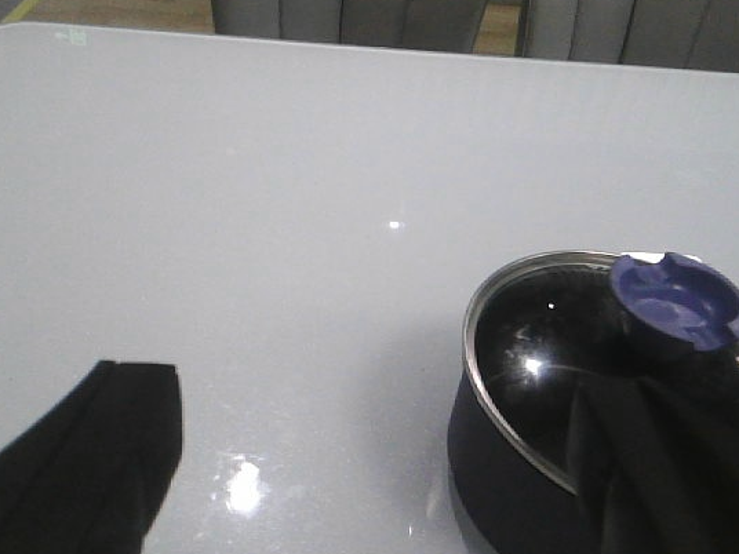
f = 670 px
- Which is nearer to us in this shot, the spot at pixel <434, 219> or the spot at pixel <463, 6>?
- the spot at pixel <434, 219>
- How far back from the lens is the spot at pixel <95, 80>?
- ~68.4 cm
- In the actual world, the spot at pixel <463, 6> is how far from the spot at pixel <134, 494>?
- ~119.5 cm
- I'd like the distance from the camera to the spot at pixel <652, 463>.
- ~8.7 cm
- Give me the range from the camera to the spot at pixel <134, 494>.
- ~8.8 cm
